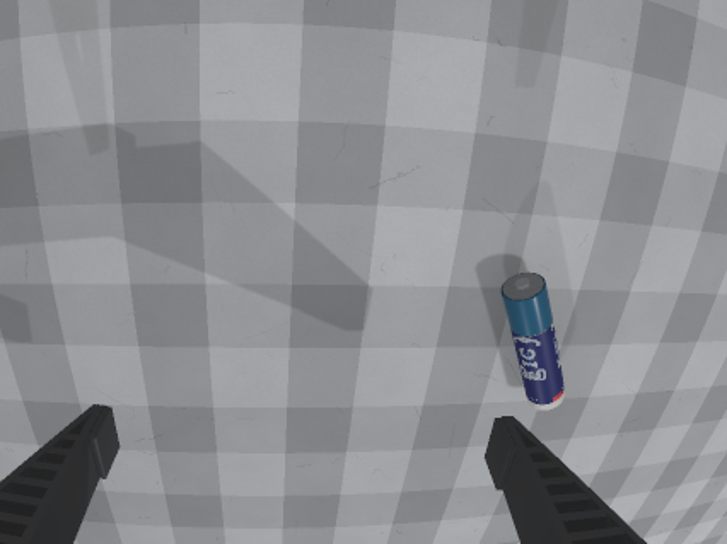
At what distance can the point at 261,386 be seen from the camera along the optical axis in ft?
0.570

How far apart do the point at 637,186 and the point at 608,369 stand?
0.074m

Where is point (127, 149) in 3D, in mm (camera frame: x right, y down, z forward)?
(-61, -33, 131)

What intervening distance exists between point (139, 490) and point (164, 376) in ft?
0.204

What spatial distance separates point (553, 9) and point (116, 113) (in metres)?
0.119

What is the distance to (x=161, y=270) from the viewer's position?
0.489ft

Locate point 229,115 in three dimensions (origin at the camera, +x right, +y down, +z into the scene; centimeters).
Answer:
(-3.3, -4.0, 13.2)

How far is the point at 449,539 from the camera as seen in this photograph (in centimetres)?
23.4

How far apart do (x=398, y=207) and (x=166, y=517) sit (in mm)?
158

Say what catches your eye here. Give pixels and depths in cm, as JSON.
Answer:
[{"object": "battery", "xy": [535, 340], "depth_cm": 16.4}]

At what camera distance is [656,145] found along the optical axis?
0.155m

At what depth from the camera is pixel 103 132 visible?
12.8 cm

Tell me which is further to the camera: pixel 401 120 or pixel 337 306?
pixel 337 306

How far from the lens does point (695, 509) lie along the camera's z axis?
0.886ft

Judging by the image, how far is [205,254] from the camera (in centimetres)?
14.9

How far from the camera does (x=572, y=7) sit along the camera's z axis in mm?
132
